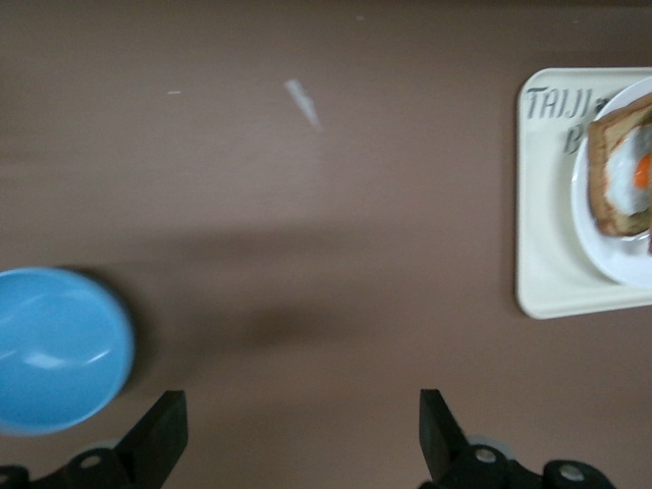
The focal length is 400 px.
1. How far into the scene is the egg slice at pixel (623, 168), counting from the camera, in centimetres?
Maybe 38.3 cm.
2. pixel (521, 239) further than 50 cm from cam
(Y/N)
N.
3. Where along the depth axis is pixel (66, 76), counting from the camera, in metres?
Somewhere near 0.332 m.
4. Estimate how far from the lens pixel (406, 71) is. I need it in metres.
It's 0.382 m away.
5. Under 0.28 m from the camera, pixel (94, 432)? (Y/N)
N.
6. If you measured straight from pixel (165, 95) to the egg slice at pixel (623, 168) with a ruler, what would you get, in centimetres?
It's about 43.9 cm.
